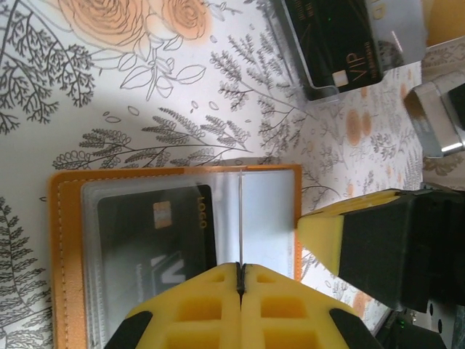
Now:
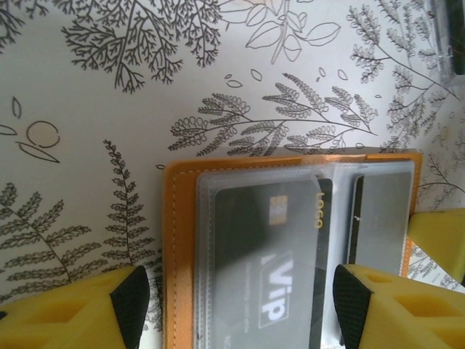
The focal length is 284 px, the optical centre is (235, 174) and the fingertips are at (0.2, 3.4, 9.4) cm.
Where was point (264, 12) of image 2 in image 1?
[134, 59]
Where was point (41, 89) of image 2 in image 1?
out of view
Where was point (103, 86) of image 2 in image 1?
out of view
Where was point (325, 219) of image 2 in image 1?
[209, 219]
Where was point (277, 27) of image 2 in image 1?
[148, 71]
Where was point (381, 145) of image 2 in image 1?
[257, 160]
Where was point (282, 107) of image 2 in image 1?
[162, 136]
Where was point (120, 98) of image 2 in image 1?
out of view
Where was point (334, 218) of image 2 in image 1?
[219, 219]
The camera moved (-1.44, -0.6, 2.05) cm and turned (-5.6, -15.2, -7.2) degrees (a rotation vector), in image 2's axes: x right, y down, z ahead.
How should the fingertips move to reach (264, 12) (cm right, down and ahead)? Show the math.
Match in image 1: (134, 59)
Lens distortion: small
Without the rotation = (134, 59) rotated by (5.6, 15.2, 7.2) degrees = (227, 25)
Shift in x = 227 - 264 = -37 px
Pixels from centre = 227 - 235 = -8 px
Depth = (focal length * move right - pixels from centre * move ahead) / shift = (284 * (-1.44) - (-8) * 2.05) / (-37) = (-408.96 - (-16.4)) / (-37) = -392.56 / (-37) = 10.6 cm
Right of the camera = (x - centre x) * depth / focal length = (264 - 235) * 10.6 / 284 = 1.1 cm
Down from the camera = (y - centre y) * depth / focal length = (12 - 174) * 10.6 / 284 = -6.0 cm
Offset = (right, down, depth) - fingertips = (1.1, -6.0, 10.6) - (0.2, 3.4, 9.4) = (0.9, -9.4, 1.2) cm
Between the fingers? no
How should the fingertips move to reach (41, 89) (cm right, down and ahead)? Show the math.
Match in image 1: out of view, so can't triangulate
Depth by eye ~ 7.4 cm
Right of the camera = (x - centre x) * depth / focal length = (41 - 235) * 7.4 / 284 = -5.1 cm
Down from the camera = (y - centre y) * depth / focal length = (89 - 174) * 7.4 / 284 = -2.2 cm
Offset = (right, down, depth) - fingertips = (-5.1, -2.2, 7.4) - (0.2, 3.4, 9.4) = (-5.3, -5.6, -2.0) cm
Between the fingers? no
